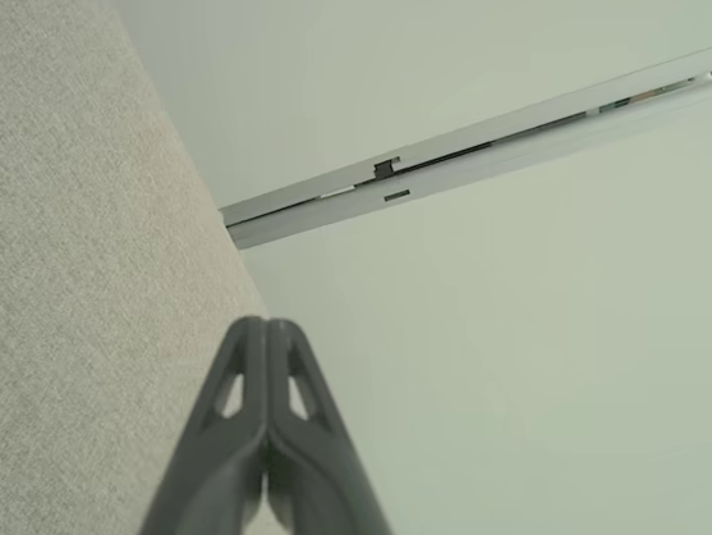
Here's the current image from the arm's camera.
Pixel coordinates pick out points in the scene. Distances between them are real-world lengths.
The distance separating pixel (586, 371) and pixel (471, 359) is roughly 0.179 metres.
From the viewpoint of this photo, pixel (344, 191) is 0.886 metres away.
Of pixel (471, 359) and pixel (145, 405), nearest the camera position is pixel (145, 405).
Along the optical axis, pixel (446, 312) lies beyond pixel (72, 214) by 0.714 metres.
From where the picture was taken, pixel (557, 502) is about 1.202 metres away.
From the lens, pixel (586, 371) is about 1.048 metres away.
Pixel (72, 214) and pixel (145, 405) sit about 0.099 metres from each other.
The estimated distance from pixel (557, 502) to pixel (344, 191) is 0.738 metres.
